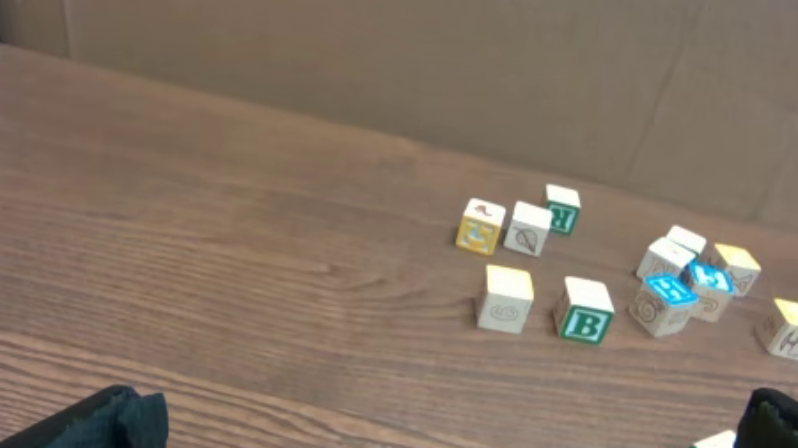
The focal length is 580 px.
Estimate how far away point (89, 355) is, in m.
0.30
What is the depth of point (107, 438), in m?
0.08
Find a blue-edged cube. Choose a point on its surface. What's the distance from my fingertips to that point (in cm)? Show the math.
Where the fingertips would meet: at (424, 422), depth: about 9.5 cm
Blue-edged cube: at (665, 301), depth: about 40.5 cm
Forward = object depth - fingertip depth = 40.5 - 9.5 = 31.0 cm
Right of the fingertips: about 16.7 cm
Down from the fingertips: about 2.5 cm
Straight-line distance = sqrt(forward^2 + right^2 + down^2) = sqrt(31.0^2 + 16.7^2 + 2.5^2) = 35.3 cm
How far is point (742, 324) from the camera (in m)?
0.46
